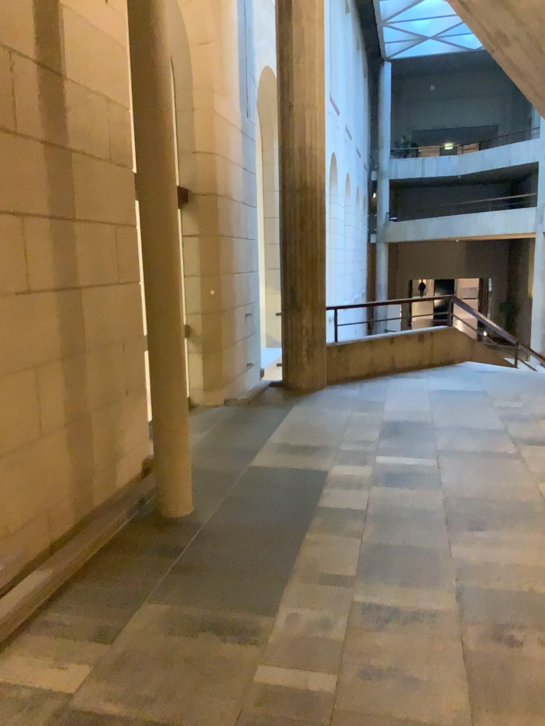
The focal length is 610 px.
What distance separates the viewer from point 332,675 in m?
2.19

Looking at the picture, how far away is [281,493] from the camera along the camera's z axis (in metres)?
3.90

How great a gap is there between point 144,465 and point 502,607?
2.57m

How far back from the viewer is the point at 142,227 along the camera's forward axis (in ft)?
11.1

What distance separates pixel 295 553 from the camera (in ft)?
10.2

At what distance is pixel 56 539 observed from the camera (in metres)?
3.31

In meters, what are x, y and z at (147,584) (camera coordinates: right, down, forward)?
(-0.58, 1.07, 2.83)

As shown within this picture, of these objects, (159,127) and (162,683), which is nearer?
(162,683)

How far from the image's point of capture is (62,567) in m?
2.88

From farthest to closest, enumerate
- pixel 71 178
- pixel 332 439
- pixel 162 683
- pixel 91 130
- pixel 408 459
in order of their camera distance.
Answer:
pixel 332 439
pixel 408 459
pixel 91 130
pixel 71 178
pixel 162 683

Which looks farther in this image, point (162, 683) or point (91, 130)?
point (91, 130)

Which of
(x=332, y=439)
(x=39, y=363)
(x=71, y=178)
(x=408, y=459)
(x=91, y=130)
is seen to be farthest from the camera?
(x=332, y=439)

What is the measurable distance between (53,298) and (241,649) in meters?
2.00

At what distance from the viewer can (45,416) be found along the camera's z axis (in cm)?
320

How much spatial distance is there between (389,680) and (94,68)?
3.60 meters

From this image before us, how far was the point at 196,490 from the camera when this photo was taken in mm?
3953

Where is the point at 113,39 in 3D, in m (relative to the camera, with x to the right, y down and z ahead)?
(-0.99, -1.98, 3.81)

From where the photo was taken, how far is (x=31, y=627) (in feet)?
8.30

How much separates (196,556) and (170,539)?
0.84 feet

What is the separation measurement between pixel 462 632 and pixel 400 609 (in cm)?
27

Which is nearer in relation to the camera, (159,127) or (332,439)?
(159,127)

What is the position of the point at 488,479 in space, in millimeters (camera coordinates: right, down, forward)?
(1447, 830, 4043)

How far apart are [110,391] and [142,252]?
1016 millimetres
